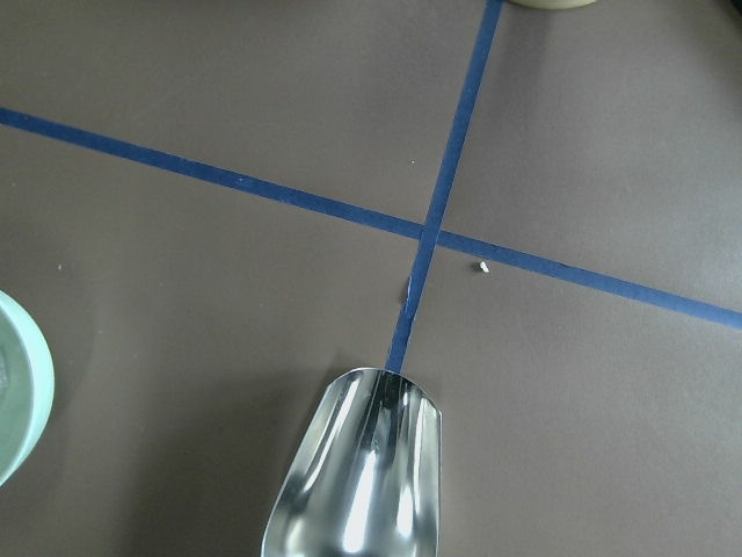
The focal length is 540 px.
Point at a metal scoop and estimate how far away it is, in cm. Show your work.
Location: (359, 496)
Opposite edges: (293, 462), (439, 462)
Size in pixels = 439 - 293 = 146 px
Actual size ≈ 8.9 cm
Distance from the camera = focal length × actual size / size in pixels = 540 × 8.9 / 146 = 32.9 cm
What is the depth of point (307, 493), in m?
0.303
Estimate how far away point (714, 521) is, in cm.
34.3
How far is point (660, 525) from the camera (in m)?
0.342
